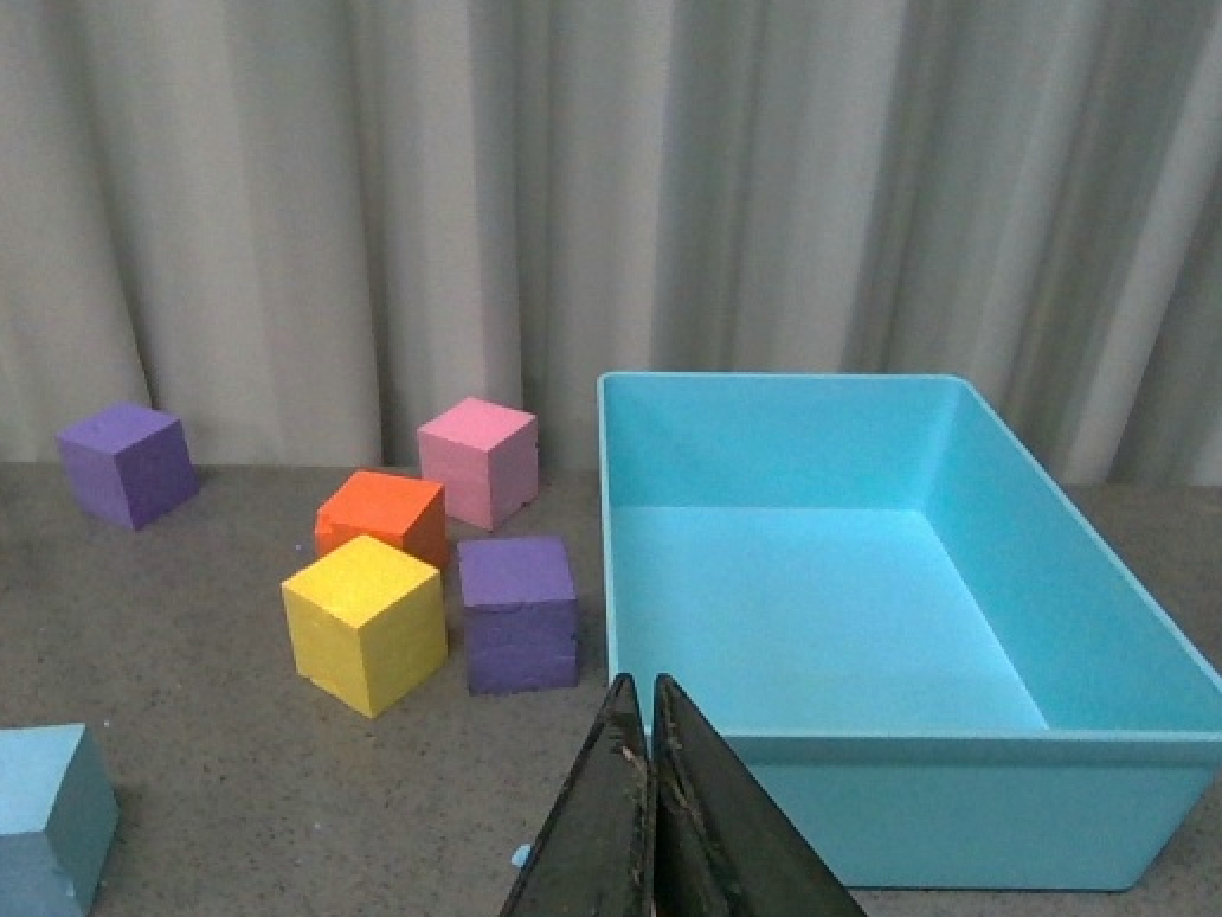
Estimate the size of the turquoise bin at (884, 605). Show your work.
Real span ≈ 28.1 cm
Opposite edges: (610, 629), (1180, 634)
Apparent span = sqrt((1180 - 610)^2 + (634 - 629)^2) = 570 px
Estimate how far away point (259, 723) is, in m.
0.490
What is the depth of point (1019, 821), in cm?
36.8
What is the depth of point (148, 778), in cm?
45.9
